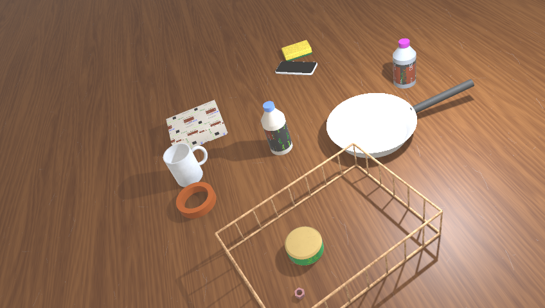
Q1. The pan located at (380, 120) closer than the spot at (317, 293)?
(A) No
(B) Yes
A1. A

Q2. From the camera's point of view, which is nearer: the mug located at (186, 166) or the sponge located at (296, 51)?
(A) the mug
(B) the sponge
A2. A

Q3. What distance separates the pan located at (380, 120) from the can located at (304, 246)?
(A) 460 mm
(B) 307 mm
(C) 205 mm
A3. A

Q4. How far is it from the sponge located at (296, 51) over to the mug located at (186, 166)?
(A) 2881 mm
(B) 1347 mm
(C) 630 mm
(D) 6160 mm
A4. C

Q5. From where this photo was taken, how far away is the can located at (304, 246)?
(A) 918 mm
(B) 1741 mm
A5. A

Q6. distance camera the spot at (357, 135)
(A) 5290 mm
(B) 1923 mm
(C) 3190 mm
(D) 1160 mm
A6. D

